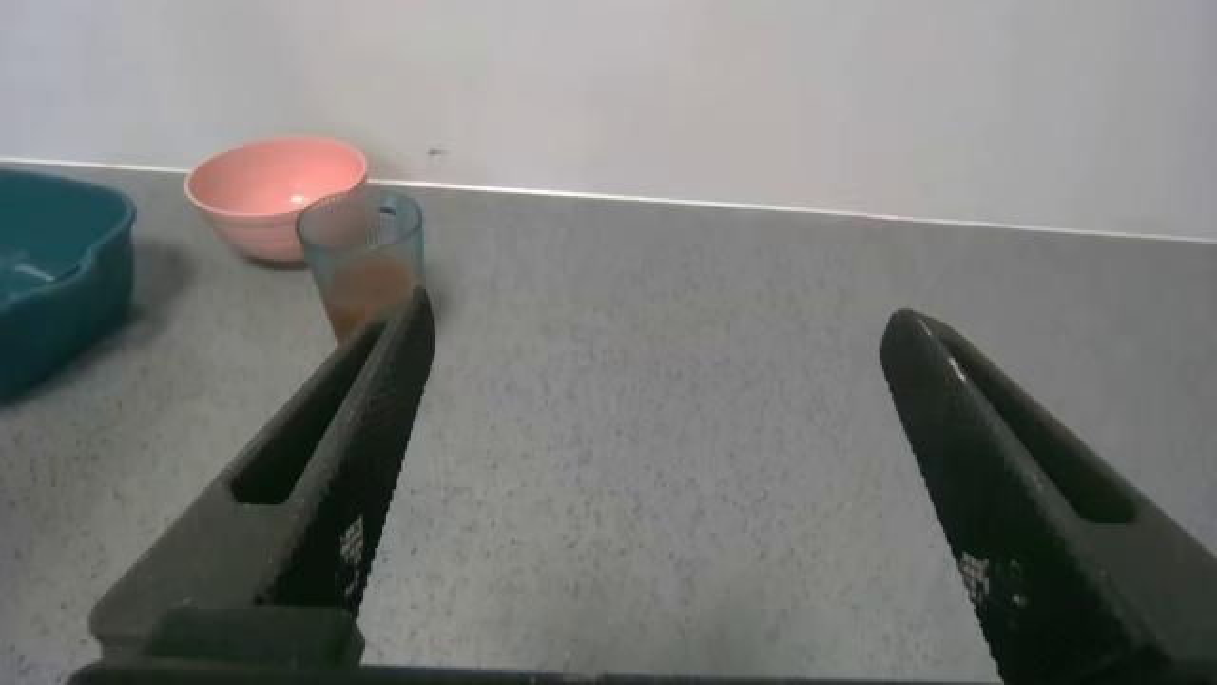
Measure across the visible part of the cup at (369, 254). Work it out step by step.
True span ~ 7.7 cm
Edges: (314, 276), (422, 234)
Span in the image = sqrt((422 - 314)**2 + (276 - 234)**2) = 116 px
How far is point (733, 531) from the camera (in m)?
0.39
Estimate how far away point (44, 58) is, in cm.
60.1
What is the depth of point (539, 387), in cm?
47.0
